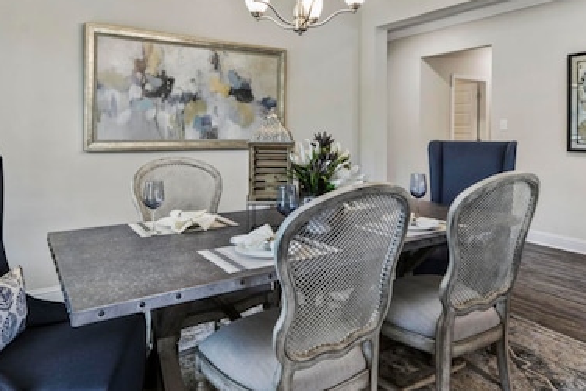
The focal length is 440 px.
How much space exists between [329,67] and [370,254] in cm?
335

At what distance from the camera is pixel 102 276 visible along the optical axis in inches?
55.3

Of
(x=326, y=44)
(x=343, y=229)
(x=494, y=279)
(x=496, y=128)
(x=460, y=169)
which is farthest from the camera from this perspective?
(x=496, y=128)

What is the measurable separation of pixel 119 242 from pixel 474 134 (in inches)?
244

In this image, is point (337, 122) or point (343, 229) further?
point (337, 122)

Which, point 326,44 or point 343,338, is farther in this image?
point 326,44

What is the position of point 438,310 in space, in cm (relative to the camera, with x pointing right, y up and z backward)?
(57, -44, -176)

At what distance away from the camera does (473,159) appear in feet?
8.77

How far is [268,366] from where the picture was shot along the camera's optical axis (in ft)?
4.56

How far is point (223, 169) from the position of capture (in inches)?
149

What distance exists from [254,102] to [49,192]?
5.66 feet

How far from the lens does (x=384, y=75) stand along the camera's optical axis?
4.52m

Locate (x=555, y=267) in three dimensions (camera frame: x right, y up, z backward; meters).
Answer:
(2.35, -0.62, -3.95)

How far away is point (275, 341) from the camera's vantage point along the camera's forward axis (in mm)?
1256

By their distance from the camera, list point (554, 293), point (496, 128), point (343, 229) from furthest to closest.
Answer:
point (496, 128), point (554, 293), point (343, 229)

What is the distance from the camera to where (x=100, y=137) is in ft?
10.6

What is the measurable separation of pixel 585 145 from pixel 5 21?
5.01m

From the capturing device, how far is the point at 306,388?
137 centimetres

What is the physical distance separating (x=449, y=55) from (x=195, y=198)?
16.7ft

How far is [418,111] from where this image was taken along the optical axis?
6.26 metres

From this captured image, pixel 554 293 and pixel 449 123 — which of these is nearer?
pixel 554 293

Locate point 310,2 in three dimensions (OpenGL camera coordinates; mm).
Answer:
(98, 1053, -2296)

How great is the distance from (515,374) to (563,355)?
1.28 feet
